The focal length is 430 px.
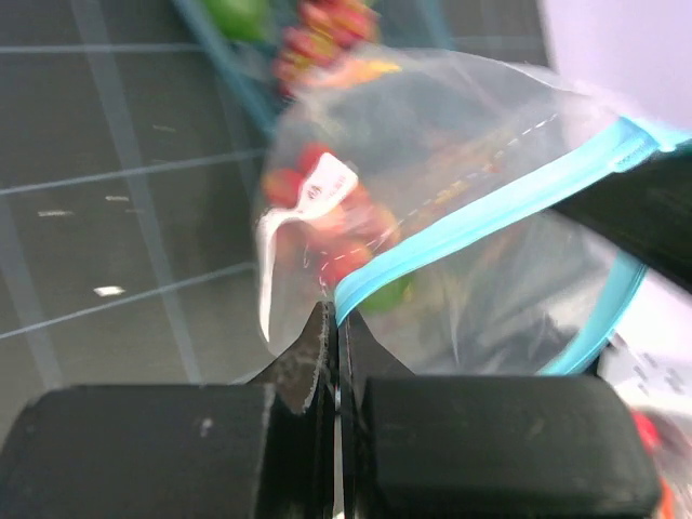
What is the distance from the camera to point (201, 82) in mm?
408

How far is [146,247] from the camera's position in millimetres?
381

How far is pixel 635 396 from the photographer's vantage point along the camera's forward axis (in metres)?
0.46

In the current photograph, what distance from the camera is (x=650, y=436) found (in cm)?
67.0

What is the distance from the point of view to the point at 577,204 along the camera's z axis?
168 millimetres

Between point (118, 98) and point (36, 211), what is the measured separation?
11.9 cm

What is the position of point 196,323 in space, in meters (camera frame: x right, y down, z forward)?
(-0.143, 0.059, 0.401)

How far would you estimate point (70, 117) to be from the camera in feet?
1.16

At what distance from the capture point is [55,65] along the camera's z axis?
348mm

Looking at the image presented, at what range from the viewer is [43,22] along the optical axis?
13.57 inches

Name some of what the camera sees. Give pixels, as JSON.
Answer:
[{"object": "teal zipper", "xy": [487, 211]}, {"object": "white label", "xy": [324, 182]}]

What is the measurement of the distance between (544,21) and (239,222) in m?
0.62

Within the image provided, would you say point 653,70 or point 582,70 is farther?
point 582,70

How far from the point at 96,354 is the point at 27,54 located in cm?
25.0

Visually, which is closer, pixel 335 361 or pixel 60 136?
pixel 335 361

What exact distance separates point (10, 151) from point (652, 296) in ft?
3.00

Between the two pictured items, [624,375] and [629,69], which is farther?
[629,69]

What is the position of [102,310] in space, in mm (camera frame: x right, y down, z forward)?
(-210, 42, 361)
